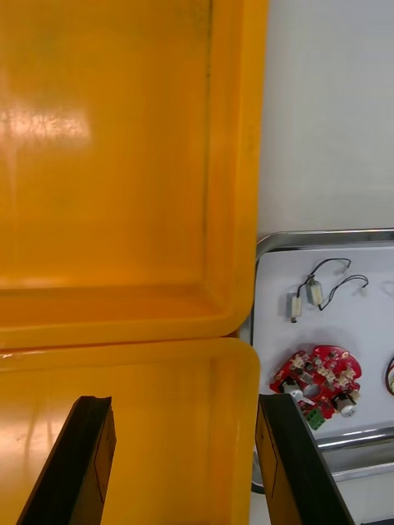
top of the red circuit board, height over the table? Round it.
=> approximately 2 centimetres
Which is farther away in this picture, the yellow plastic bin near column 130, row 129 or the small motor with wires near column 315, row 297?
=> the small motor with wires
